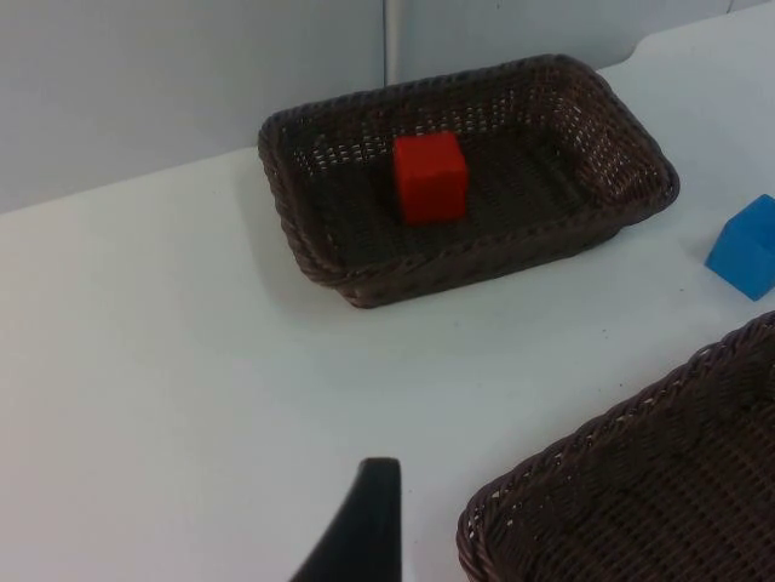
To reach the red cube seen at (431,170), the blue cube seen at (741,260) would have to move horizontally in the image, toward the left.
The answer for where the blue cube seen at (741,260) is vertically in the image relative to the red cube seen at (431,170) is down.
